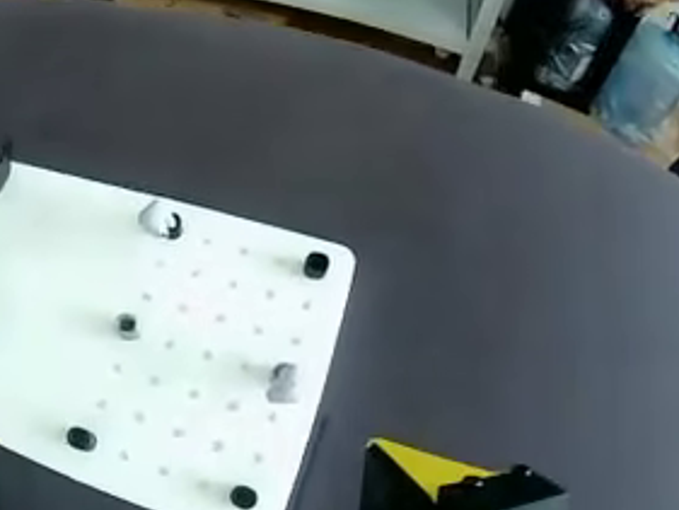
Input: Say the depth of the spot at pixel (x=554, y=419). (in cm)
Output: about 26.5cm
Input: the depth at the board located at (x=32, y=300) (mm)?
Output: about 233mm
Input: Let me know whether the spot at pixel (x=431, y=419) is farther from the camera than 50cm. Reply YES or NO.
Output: NO
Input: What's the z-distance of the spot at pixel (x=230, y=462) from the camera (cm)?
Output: about 22.0cm
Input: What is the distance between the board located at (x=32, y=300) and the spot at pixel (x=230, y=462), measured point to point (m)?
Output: about 0.135m
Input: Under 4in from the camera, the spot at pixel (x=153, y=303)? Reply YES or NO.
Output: NO
